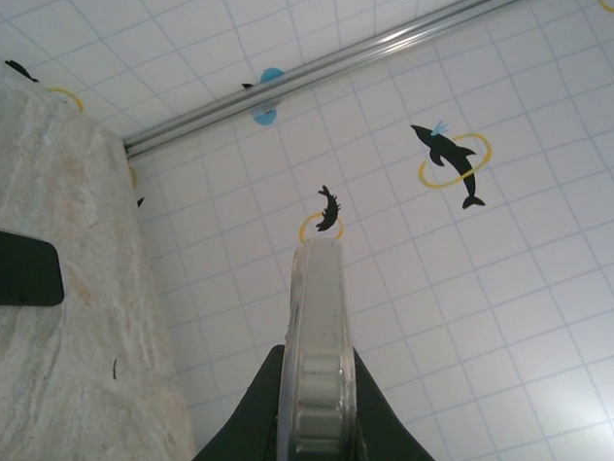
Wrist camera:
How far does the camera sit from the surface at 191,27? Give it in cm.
About 55.7 centimetres from the camera.

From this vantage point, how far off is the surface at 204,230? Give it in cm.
The camera is 72.5 centimetres from the surface at 204,230.

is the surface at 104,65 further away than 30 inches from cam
Nope.

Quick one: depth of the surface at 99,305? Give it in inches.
It's about 19.2 inches away.

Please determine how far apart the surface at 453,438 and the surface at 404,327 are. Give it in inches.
roughly 7.4 inches

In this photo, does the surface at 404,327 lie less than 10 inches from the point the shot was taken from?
Nope.

